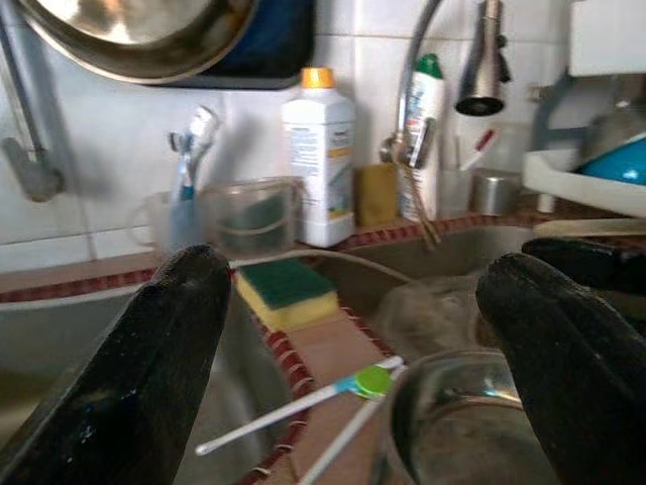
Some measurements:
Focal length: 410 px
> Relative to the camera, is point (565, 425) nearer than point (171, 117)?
Yes.
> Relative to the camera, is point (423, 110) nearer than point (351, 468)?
No.
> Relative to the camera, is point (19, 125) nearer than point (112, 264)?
Yes.
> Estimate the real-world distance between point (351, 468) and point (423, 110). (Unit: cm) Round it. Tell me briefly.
About 50 cm, straight-line.
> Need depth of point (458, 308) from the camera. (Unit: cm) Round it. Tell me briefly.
About 57 cm.
